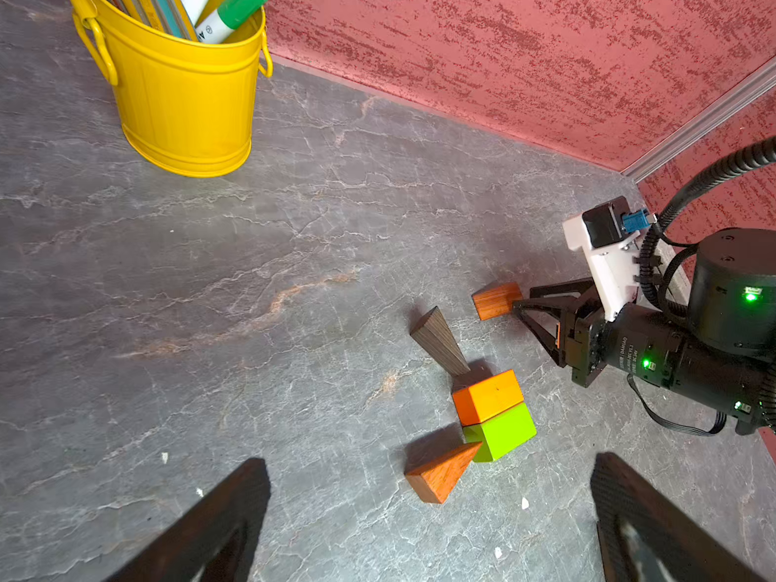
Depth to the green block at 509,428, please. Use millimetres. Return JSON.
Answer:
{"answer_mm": 303}
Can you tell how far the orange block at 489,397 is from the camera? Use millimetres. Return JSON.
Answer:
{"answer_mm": 305}
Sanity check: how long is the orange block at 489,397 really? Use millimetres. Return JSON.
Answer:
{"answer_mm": 65}
